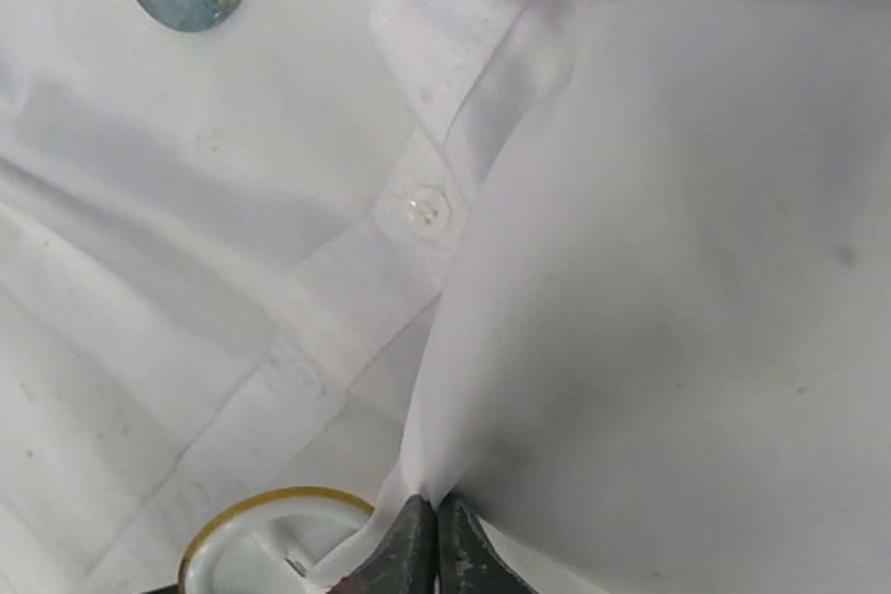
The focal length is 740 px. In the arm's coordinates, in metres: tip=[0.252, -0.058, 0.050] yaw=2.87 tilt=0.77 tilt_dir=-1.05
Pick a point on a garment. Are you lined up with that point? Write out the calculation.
Garment: pixel (740, 372)
Spot straight below the gripper: (495, 463)
Error right in the picture ≈ 0.046 m
Error up in the picture ≈ 0.026 m
Picture right, in the arm's axes = (cos(yaw), sin(yaw)) = (cos(2.87), sin(2.87)) = (-0.963, 0.268)
Picture up, in the arm's axes = (-sin(yaw), cos(yaw)) = (-0.268, -0.963)
Move = error right × picture right + error up × picture up = 0.046 × (-0.963, 0.268) + 0.026 × (-0.268, -0.963) = (-0.051, -0.013) m
New position = tip + move = (0.252, -0.058) + (-0.051, -0.013) = (0.201, -0.071) m
Distance to move = √((-0.051)² + (-0.013)²) = 0.053 m
Lined up (within 0.02 m)? 0.053 ≥ 0.02, so no
